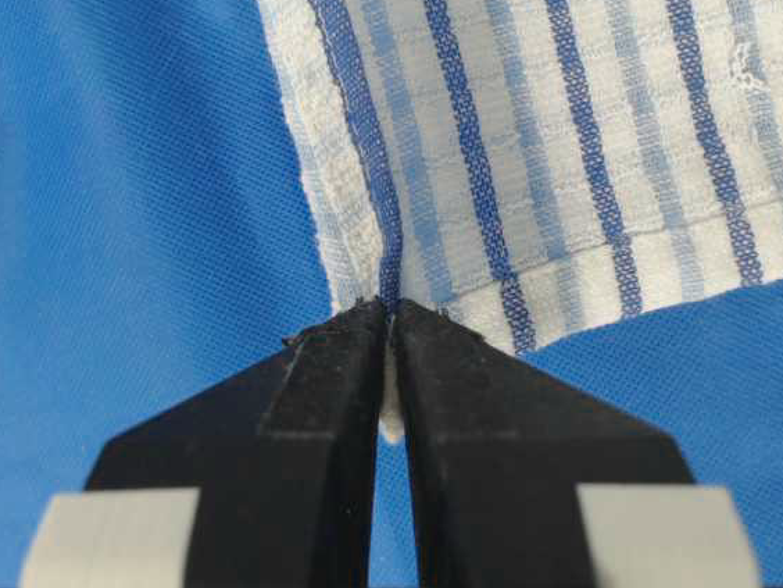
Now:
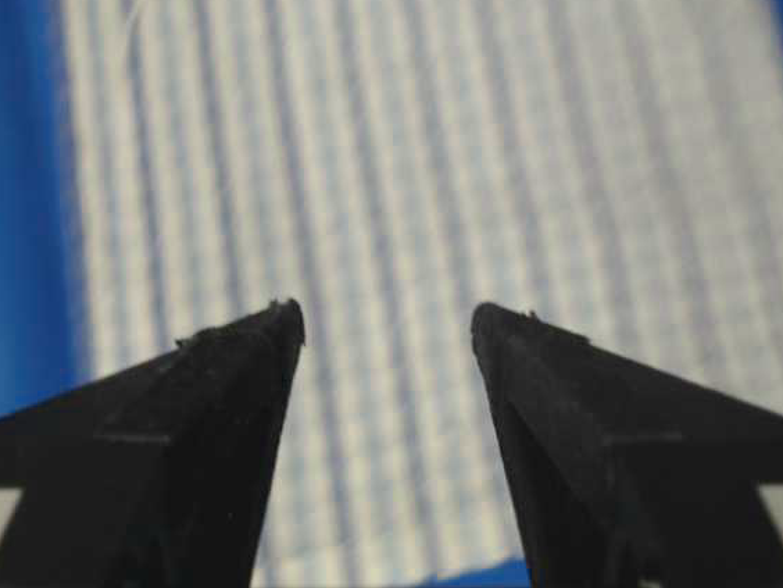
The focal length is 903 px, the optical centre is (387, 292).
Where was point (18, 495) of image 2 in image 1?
on the gripper
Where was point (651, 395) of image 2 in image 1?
on the gripper
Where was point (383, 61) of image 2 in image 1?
out of view
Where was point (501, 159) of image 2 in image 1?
out of view
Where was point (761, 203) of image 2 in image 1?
out of view
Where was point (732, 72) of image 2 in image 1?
out of view
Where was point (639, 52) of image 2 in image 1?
out of view
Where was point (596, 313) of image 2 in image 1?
out of view
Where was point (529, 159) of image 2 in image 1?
out of view
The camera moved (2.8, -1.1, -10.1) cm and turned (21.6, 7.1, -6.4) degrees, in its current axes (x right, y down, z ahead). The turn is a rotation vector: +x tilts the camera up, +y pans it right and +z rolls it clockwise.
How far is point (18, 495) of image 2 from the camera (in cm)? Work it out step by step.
In image 1: it moves with the camera, so can't triangulate
Depth by eye ≈ 7.7 cm
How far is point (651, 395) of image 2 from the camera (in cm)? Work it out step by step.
In image 1: it moves with the camera, so can't triangulate
Depth by eye ≈ 9.9 cm
